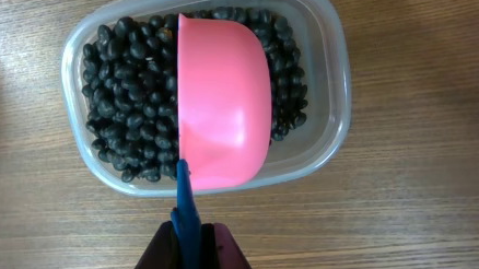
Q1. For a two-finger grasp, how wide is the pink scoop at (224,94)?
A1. About 4.0 centimetres.

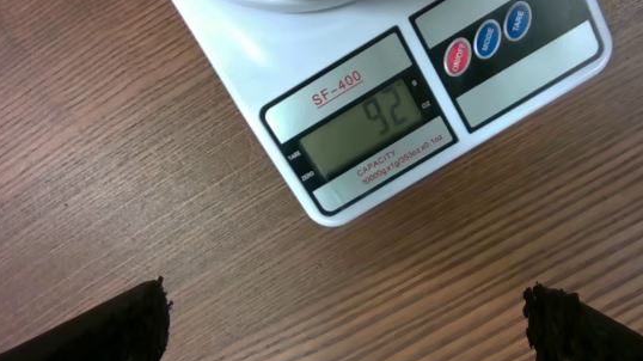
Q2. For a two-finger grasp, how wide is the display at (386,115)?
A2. About 2.1 centimetres.

